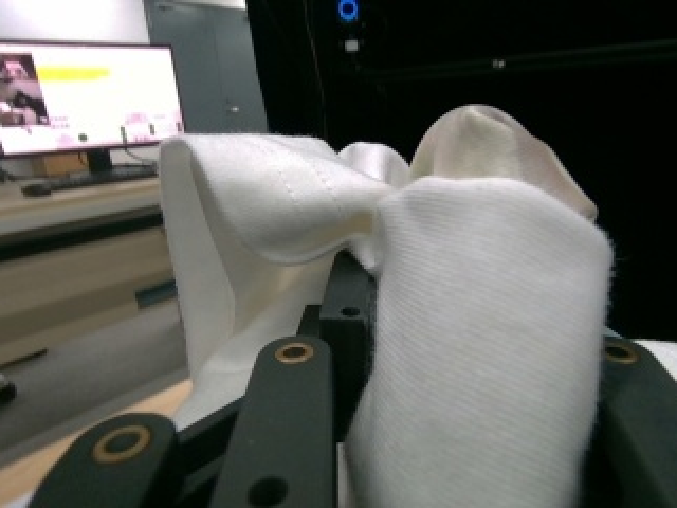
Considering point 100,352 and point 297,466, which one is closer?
point 297,466

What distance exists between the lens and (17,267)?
4.380 feet

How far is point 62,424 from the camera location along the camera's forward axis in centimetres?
152.5

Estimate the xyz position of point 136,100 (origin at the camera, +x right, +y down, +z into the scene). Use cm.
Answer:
(-77.9, -59.6, 185.0)

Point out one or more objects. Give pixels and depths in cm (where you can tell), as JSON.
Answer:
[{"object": "garment", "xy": [481, 318]}, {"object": "lit monitor", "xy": [66, 96], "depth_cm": 170.3}]

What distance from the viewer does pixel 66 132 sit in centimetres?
172.4

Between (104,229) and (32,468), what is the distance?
1.085 m

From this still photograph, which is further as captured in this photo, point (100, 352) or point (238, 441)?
point (100, 352)

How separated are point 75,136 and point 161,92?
370 mm

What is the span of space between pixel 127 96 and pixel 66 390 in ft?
3.622

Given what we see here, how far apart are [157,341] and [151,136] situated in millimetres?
846

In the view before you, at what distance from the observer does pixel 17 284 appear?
1.340 meters

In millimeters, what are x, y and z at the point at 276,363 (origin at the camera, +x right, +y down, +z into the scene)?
(-10, 17, 75)

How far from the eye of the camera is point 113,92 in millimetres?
1792

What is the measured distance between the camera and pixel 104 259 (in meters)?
1.472

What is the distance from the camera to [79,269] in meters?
1.432

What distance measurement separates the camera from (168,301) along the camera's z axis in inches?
63.84
